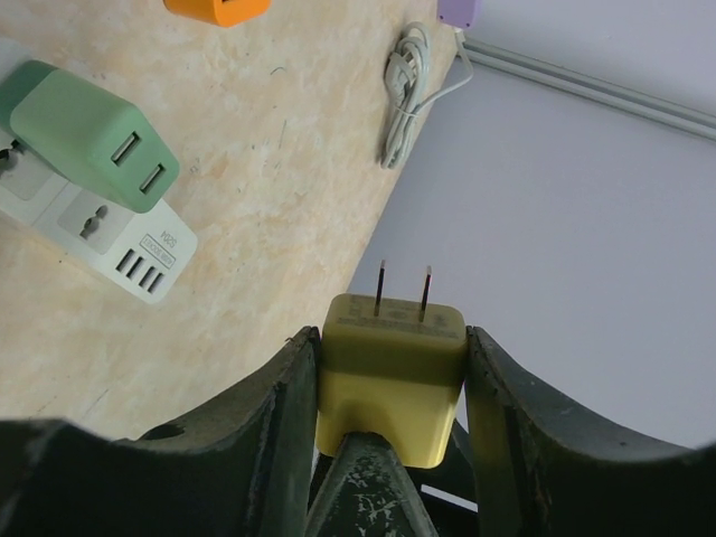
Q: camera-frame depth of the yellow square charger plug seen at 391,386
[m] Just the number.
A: 0.132
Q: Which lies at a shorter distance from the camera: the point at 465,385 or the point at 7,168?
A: point at 465,385
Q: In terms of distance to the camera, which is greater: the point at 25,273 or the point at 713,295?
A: point at 713,295
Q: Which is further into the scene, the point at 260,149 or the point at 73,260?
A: point at 260,149
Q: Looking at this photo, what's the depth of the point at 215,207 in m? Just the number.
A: 0.356
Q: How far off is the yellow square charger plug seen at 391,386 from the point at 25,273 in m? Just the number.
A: 0.200
